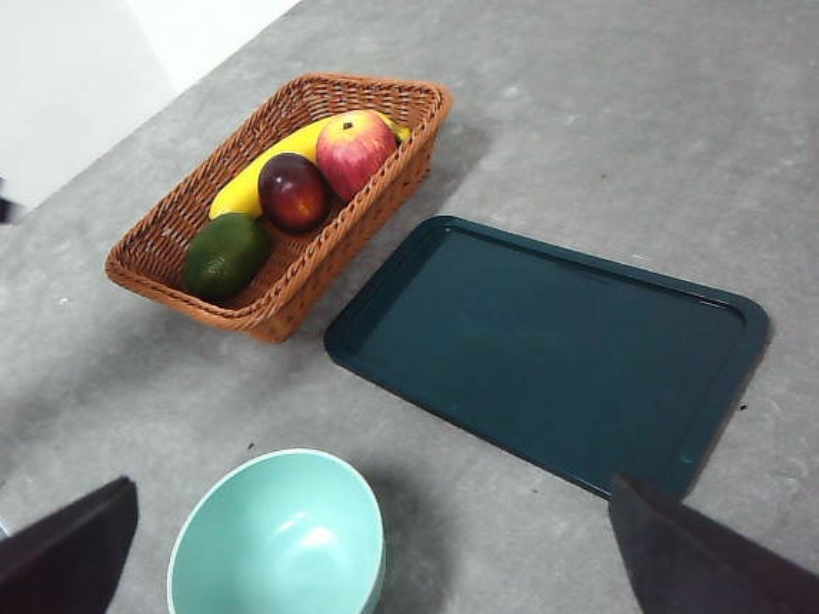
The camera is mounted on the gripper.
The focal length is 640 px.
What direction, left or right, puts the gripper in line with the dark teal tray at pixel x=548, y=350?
Right
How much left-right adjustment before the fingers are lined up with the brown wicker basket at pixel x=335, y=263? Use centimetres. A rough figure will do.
3 centimetres left
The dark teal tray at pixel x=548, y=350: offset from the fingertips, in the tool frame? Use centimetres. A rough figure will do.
12 centimetres right; 9 centimetres down; 29 centimetres forward
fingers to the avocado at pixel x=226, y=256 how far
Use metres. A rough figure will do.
Around 0.43 metres
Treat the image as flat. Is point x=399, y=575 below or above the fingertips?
Below
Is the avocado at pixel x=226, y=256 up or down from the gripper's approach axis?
Down
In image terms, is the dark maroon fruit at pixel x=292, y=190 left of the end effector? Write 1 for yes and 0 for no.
1
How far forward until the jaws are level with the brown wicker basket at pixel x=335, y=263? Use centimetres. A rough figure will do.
Around 39 centimetres
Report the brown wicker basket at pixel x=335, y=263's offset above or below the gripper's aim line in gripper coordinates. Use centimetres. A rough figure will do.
6 centimetres down
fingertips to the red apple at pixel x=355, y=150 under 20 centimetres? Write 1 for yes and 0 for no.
0
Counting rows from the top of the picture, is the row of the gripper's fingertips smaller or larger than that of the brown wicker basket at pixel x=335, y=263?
Larger
